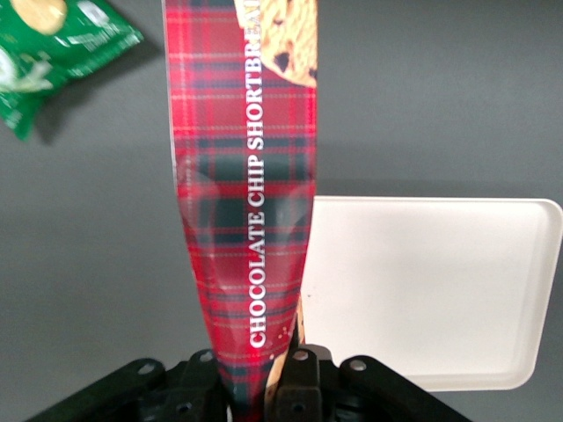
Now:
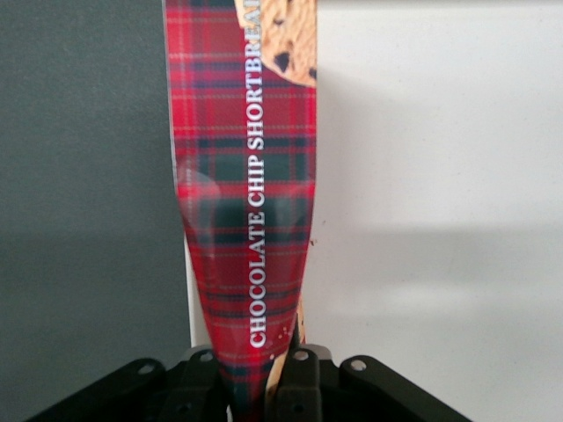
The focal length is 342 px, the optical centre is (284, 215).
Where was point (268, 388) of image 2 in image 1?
moved
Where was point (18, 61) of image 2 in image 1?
hidden
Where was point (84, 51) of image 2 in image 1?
hidden
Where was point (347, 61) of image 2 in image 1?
[329, 224]
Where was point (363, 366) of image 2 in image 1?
on the gripper
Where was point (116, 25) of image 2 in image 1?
hidden
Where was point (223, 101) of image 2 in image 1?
moved
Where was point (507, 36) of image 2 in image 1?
[393, 214]
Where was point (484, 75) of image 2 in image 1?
[385, 228]
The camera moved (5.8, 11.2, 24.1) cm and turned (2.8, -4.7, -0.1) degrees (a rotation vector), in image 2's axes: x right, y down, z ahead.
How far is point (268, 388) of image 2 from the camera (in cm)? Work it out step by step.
Same point in image 1: it moved, so can't triangulate
Depth ≈ 10.3 cm
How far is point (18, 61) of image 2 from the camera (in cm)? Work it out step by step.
Same point in image 1: hidden, so can't triangulate
Depth ≈ 18.3 cm
